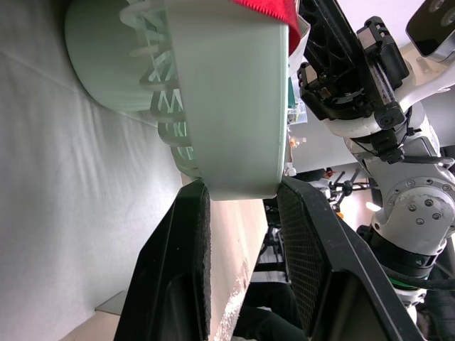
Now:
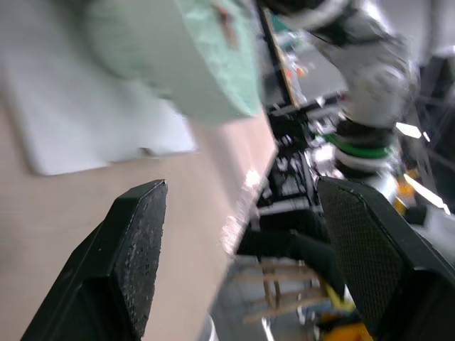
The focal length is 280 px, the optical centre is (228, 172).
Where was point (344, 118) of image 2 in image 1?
[368, 224]
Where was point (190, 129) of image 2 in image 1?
hidden
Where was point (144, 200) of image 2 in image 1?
on the gripper
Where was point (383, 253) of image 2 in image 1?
on the gripper
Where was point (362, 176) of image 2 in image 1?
hidden
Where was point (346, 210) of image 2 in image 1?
on the gripper
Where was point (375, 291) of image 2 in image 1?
on the gripper
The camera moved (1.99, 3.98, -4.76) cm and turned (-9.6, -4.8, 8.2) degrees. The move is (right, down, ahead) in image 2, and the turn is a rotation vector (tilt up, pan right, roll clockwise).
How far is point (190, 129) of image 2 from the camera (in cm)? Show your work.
In image 1: hidden, so can't triangulate
Estimated depth ≈ 25.4 cm
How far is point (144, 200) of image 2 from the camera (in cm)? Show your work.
In image 1: it moves with the camera, so can't triangulate
Estimated depth ≈ 7.8 cm
